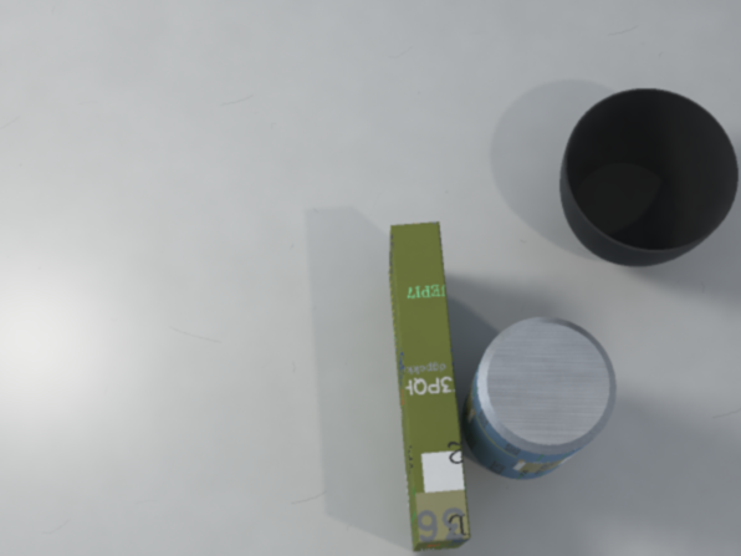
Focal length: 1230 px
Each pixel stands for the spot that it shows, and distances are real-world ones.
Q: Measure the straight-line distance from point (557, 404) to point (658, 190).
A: 20.3 centimeters.
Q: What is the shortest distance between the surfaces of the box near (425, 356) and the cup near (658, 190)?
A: 7.3 centimeters.
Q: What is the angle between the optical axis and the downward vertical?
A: 15°.
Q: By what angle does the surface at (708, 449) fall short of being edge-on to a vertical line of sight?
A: 90°.
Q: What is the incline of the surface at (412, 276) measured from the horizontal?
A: 0°.
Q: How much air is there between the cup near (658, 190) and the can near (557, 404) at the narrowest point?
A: 6.0 centimeters.
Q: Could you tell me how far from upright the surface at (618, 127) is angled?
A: 13°.
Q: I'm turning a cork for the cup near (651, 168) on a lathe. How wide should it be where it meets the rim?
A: 9.0 centimeters.
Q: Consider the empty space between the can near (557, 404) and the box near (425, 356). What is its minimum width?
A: 0.8 centimeters.
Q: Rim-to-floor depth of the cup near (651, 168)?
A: 7.3 centimeters.
